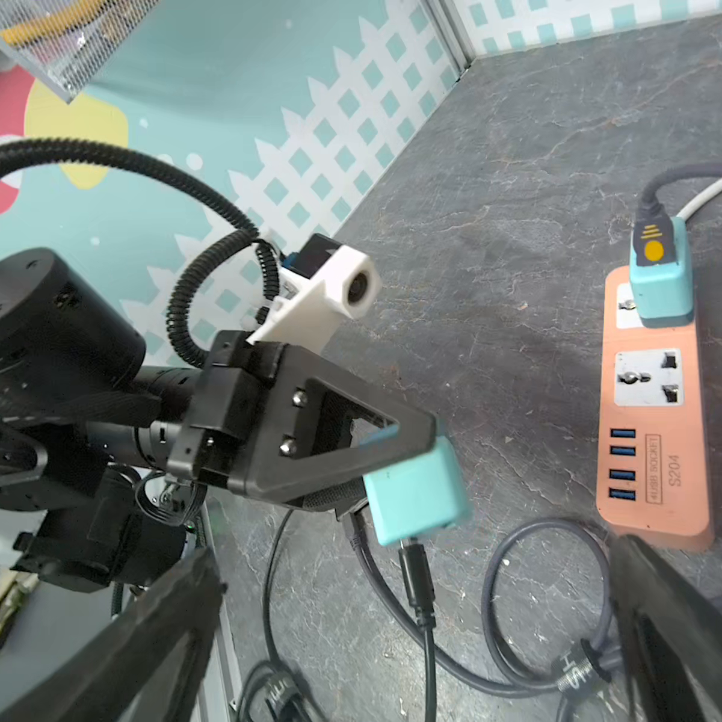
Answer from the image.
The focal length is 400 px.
Input: how far forward along the approach axis is the orange power strip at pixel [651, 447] relative to the finger tips
Measure in cm.
Output: About 10.7 centimetres, forward only.
Input: how far forward along the approach axis is the teal adapter at pixel [659, 259] relative to the finger tips
Measure in cm.
Output: About 14.2 centimetres, forward only.
Input: Would a move to the left bring the gripper in line with the teal adapter at pixel [659, 259]?
Output: Nope
